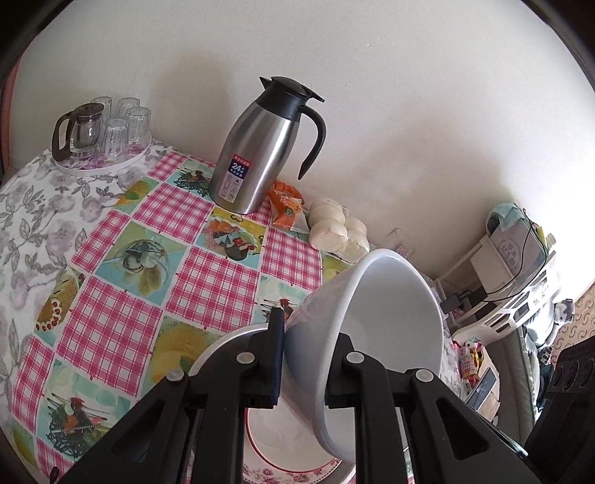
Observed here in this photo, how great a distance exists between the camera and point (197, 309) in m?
0.289

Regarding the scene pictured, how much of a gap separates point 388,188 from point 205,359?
59.1 cm

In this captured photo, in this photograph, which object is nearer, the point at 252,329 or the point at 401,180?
the point at 252,329

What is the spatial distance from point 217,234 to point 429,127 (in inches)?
22.20

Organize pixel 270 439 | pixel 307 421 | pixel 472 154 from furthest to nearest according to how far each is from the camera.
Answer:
pixel 472 154 > pixel 270 439 > pixel 307 421

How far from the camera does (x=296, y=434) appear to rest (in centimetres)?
21.6

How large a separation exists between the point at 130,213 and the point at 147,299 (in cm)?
16.4

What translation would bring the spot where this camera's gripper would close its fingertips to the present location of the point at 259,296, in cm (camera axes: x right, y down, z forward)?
(-5.8, 3.0, 22.5)

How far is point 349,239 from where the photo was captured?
486 millimetres

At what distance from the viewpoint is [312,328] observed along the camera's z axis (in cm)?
8.9

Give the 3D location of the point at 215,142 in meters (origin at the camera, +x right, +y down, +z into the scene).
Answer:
(-0.203, -0.284, 0.498)

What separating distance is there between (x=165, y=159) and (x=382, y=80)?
0.533 metres

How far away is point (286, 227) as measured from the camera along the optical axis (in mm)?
478

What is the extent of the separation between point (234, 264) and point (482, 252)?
819 millimetres

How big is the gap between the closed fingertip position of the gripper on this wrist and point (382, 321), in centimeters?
6.9

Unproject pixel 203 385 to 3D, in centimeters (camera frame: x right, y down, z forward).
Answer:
(-3.3, 4.6, 6.6)

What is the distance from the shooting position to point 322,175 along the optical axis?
1.849 feet

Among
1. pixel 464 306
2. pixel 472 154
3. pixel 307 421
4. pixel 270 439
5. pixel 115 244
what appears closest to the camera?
pixel 307 421

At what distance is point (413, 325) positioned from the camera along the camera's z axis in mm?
142

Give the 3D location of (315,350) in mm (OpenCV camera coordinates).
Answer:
(7, 35, 79)

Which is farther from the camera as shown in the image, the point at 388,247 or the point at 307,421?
the point at 388,247

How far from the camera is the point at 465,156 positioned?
0.478m

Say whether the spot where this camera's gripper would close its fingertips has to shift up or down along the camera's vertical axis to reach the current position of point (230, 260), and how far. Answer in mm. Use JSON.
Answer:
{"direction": "up", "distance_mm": 27}

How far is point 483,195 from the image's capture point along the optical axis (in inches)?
21.71

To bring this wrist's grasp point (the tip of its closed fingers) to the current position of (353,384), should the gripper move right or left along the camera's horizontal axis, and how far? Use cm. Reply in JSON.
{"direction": "right", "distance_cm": 2.0}

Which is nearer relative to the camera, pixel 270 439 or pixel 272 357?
pixel 272 357

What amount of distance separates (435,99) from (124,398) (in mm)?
800
